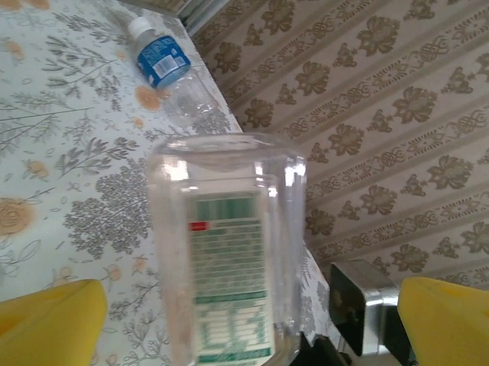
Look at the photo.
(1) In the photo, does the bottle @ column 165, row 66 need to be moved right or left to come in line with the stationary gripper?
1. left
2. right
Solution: 2
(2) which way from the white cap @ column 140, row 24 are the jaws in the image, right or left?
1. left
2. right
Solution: 2
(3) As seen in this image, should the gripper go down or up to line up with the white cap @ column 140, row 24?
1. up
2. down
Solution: 1
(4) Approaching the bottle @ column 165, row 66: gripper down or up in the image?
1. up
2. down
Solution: 1
